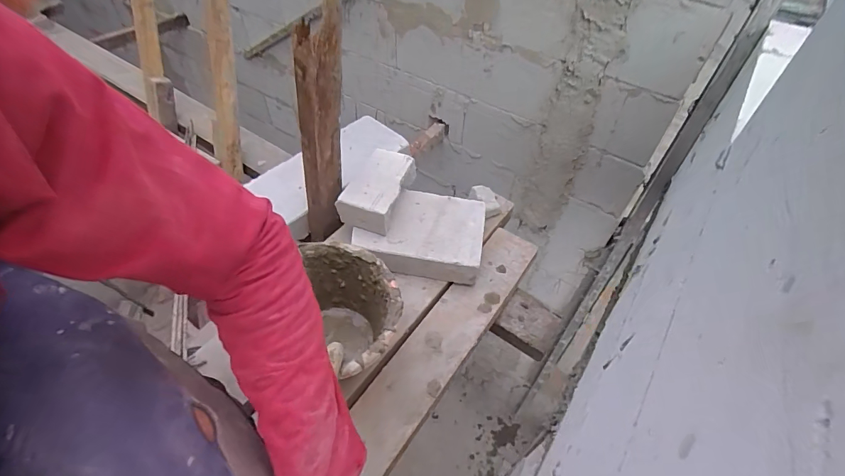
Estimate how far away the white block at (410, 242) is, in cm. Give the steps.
Opposite edges: (352, 228), (482, 248)
Physical size: about 31.2 cm
Size in the image = sqrt((482 - 352)^2 + (248 - 228)^2) = 132 px
Focal length: about 400 px
Distance from the camera = focal length * physical size / size in the image = 400 * 31.2 / 132 = 94.5 cm
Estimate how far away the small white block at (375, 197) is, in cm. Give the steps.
Opposite edges: (393, 151), (356, 227)
Physical size: about 19.7 cm
Size in the image = sqrt((393 - 356)^2 + (227 - 151)^2) = 85 px
Distance from the camera = focal length * physical size / size in the image = 400 * 19.7 / 85 = 92.7 cm
